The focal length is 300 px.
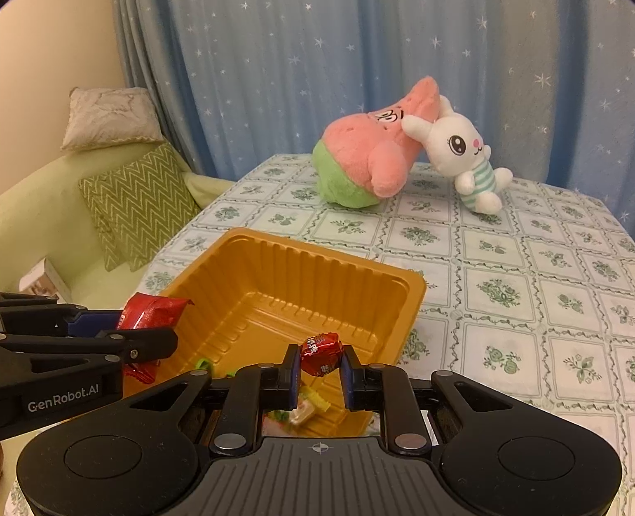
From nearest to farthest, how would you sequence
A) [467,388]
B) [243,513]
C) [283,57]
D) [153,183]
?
[243,513]
[467,388]
[283,57]
[153,183]

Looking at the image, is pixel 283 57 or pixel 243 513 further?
pixel 283 57

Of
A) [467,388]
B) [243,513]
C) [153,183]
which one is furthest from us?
[153,183]

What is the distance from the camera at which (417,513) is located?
0.034m

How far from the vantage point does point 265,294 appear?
340mm

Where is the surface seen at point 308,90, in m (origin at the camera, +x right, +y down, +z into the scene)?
(-0.028, -0.482, 0.792)

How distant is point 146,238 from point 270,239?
35.40 inches

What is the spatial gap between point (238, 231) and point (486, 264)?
29.7 centimetres

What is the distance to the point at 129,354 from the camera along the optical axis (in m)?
0.127

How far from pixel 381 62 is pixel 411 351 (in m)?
0.758

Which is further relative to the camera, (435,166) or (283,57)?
(283,57)

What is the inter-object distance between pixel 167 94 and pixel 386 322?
1.278 meters

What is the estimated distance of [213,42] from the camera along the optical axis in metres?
0.880

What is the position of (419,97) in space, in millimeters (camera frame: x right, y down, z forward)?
(151, -242, 400)

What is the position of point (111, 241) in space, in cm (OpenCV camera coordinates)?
(-77.5, -7.4, 97.2)

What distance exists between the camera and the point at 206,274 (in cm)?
29.9

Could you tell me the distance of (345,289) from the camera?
28.5 cm

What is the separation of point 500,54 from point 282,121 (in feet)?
2.196

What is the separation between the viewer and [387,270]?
26.2 cm

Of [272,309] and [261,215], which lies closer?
[272,309]

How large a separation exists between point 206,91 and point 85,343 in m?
1.208

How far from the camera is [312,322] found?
0.304 metres

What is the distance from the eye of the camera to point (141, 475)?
39 mm
